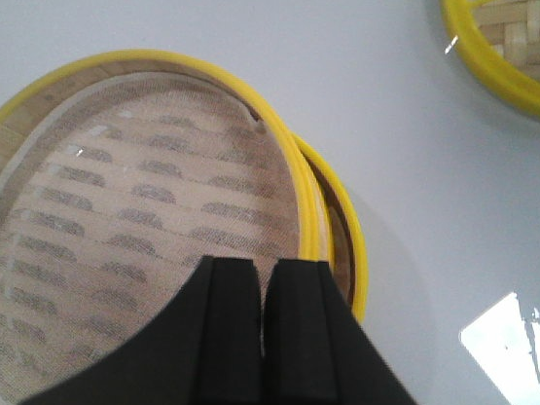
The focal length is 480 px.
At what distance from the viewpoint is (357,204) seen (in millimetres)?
359

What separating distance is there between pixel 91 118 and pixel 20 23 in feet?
0.727

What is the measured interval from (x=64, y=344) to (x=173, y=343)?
17.9 cm

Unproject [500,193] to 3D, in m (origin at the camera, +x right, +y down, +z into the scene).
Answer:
(0.168, -0.007, 0.352)

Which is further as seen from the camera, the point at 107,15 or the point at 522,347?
the point at 107,15

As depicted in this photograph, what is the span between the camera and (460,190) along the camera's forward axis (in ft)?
1.163

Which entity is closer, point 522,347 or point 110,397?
point 110,397

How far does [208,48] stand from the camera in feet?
1.300

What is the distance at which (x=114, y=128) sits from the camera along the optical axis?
262 millimetres

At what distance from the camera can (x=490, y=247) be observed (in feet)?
1.129

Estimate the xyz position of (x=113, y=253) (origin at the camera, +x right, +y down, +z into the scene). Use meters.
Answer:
(-0.079, 0.026, 0.240)

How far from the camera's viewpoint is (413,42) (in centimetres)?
38.2

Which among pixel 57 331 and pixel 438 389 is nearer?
pixel 57 331

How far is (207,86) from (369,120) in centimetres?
16.9

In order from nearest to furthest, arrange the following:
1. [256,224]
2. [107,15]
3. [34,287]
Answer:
1. [256,224]
2. [34,287]
3. [107,15]

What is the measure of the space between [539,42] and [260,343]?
0.353 metres

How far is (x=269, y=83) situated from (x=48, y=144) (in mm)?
181

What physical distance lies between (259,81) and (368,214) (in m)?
0.139

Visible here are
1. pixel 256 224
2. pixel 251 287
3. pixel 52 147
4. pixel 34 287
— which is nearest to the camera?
pixel 251 287

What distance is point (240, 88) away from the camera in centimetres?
22.1

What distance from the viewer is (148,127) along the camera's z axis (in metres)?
0.255

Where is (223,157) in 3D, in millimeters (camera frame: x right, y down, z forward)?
(-23, -22, 235)

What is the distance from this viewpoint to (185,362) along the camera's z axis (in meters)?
0.075
